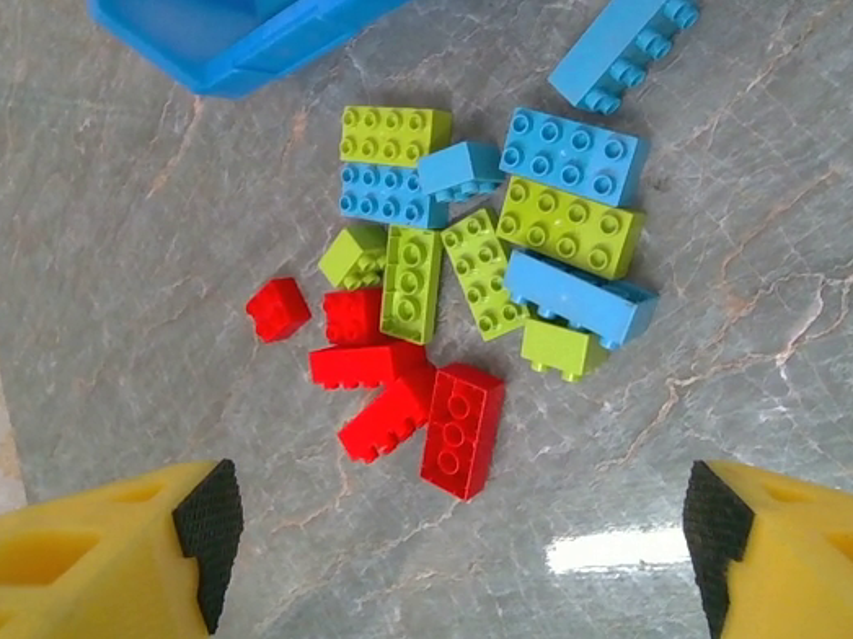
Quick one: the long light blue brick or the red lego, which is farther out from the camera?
the red lego
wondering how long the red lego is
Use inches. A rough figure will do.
approximately 3 inches
